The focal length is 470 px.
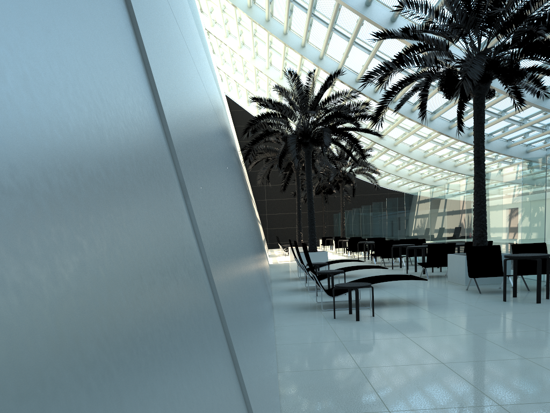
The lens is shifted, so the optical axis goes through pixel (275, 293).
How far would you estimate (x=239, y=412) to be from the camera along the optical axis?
1.77 m

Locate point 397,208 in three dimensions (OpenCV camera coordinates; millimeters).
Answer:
(5530, -3834, 21191)

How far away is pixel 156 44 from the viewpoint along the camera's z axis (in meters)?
2.19

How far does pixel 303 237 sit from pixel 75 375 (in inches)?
1596

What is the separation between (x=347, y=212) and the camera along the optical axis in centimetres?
3242

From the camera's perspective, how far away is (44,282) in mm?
582

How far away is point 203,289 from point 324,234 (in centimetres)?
3640

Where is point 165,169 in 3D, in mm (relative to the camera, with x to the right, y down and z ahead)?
(-383, -432, 1634)

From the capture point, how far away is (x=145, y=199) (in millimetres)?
1225

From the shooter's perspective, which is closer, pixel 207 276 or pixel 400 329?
pixel 207 276

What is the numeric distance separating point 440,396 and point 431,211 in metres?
13.0

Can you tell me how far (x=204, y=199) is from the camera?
240 cm

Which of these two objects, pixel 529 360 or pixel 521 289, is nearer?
pixel 529 360

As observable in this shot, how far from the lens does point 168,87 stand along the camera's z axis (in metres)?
2.20

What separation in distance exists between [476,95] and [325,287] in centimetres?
534

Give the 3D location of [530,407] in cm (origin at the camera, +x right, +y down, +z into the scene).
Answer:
(186, 82, 340)

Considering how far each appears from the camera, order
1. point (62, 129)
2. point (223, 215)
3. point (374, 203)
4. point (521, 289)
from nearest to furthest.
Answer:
point (62, 129) → point (223, 215) → point (521, 289) → point (374, 203)

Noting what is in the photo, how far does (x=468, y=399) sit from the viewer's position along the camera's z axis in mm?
3609

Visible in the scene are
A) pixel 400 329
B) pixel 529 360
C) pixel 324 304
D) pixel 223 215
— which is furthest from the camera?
pixel 324 304

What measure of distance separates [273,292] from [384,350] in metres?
5.80

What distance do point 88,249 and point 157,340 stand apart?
0.29 metres

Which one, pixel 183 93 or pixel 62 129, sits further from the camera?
pixel 183 93

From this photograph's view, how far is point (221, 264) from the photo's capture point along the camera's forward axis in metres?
2.36
